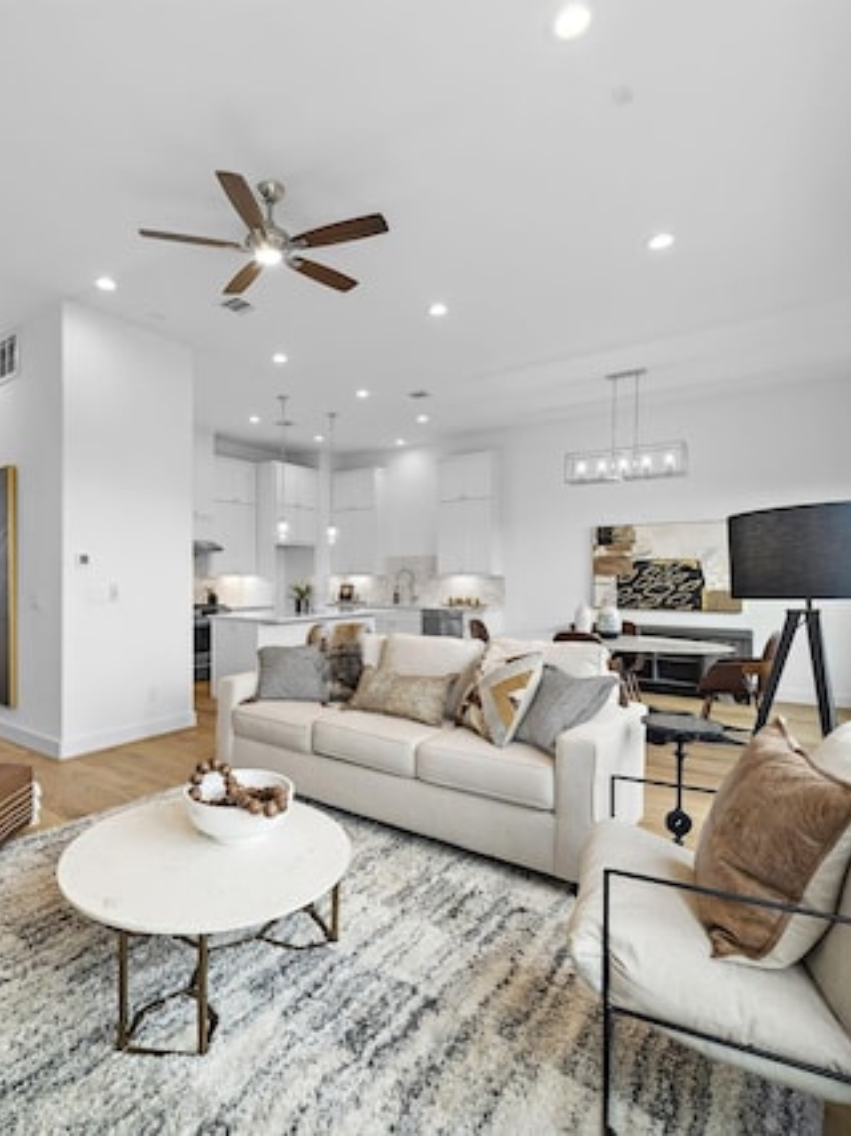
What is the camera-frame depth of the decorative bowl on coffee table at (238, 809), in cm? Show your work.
Edges: (184, 803), (293, 803)
True size across the view ~ 34.1 cm
Apparent size = 293 - 184 = 109 px
Focal length ~ 650 px
Depth = focal length * true size / apparent size = 650 * 34.1 / 109 = 203.3 cm
